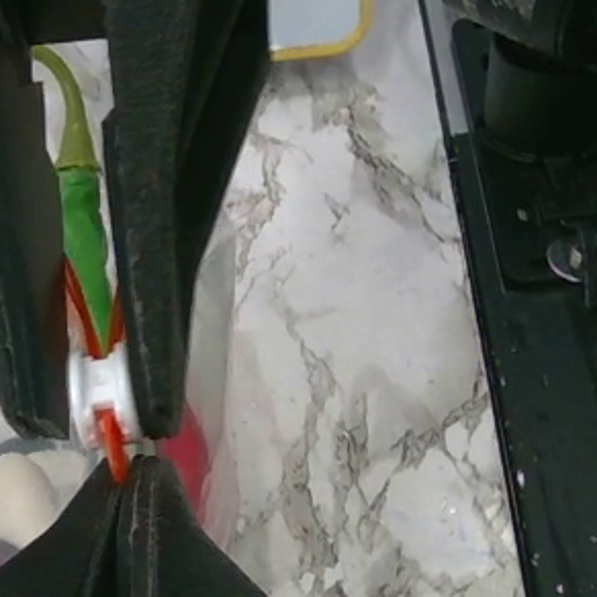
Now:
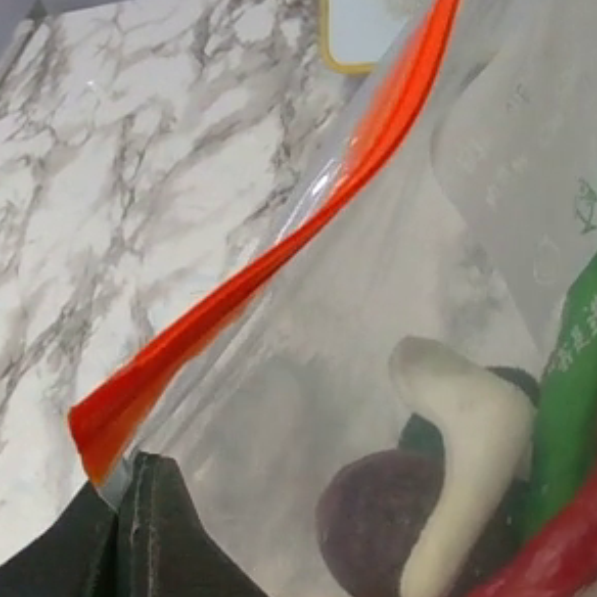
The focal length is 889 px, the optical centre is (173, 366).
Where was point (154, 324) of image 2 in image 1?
out of view
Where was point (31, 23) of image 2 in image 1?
out of view
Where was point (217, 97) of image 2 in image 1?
out of view
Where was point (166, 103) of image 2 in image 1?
out of view
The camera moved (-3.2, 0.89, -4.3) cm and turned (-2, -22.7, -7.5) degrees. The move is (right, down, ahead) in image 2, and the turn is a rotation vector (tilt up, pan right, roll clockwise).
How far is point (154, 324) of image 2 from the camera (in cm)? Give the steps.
In image 1: out of view, so can't triangulate
Depth: about 58.3 cm
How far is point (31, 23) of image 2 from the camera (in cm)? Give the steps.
In image 1: out of view, so can't triangulate
Depth: about 92.8 cm
